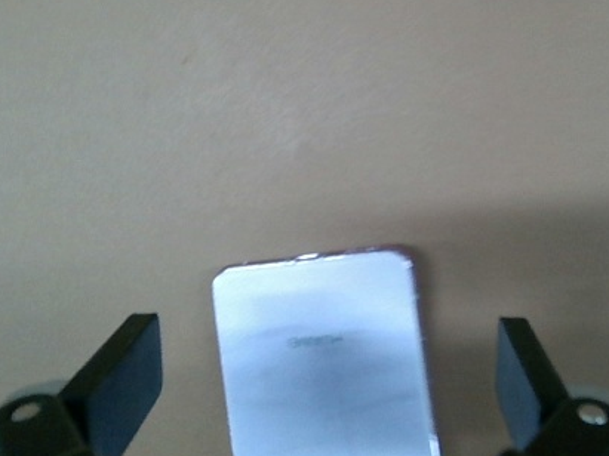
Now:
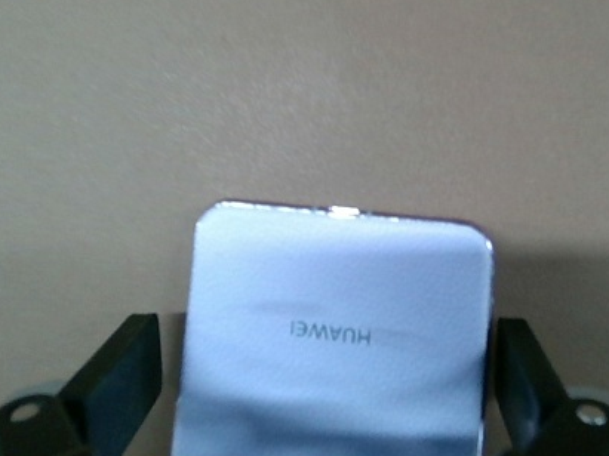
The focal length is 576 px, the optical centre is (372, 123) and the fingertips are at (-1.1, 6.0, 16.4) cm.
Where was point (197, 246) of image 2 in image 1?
[216, 302]
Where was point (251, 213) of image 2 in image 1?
[246, 272]
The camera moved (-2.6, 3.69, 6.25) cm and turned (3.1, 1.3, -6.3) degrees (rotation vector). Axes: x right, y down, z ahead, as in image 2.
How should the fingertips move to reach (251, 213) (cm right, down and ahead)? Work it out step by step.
In image 1: (246, 272)
Lens distortion: small
With the camera's turn undone = (246, 272) rotated by (-3.1, -1.3, 6.3) degrees = (213, 291)
Disparity in y = 291 − 213 = 78 px
Pixels from centre = 291 − 123 = 168 px
Depth = (focal length × move down − pixels from centre × move ahead) / disparity = (576 × 3.69 − 168 × 6.25) / 78 = (2125.44 − 1050) / 78 = 1075.44 / 78 = 13.8 cm
Right of the camera = (x − centre x) × depth / focal length = (251 − 372) × 13.8 / 576 = -2.9 cm
Down from the camera = (y − centre y) × depth / focal length = (213 − 123) × 13.8 / 576 = 2.2 cm
Offset = (right, down, depth) − fingertips = (-2.9, 2.2, 13.8) − (-1.1, 6.0, 16.4) = (-1.8, -3.8, -2.6) cm
Between the fingers? no
